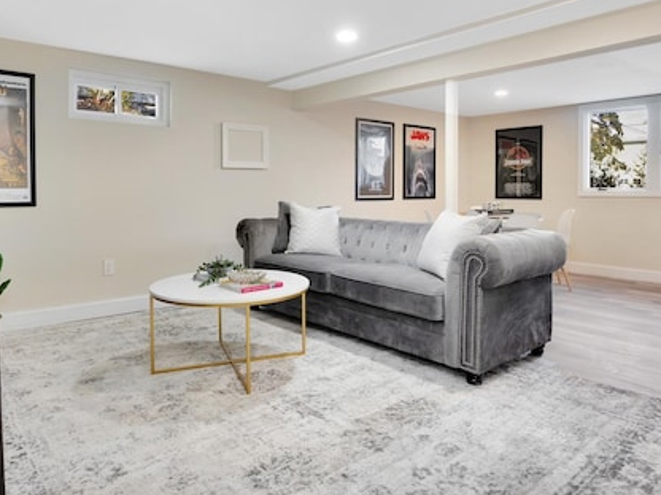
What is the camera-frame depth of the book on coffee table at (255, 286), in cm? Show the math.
Edges: (220, 286), (283, 286)
True size across the view ≈ 36.9 cm
Size in pixels = 283 - 220 = 63 px
Focal length ≈ 490 px
Distance = focal length × true size / size in pixels = 490 × 36.9 / 63 = 287.0 cm
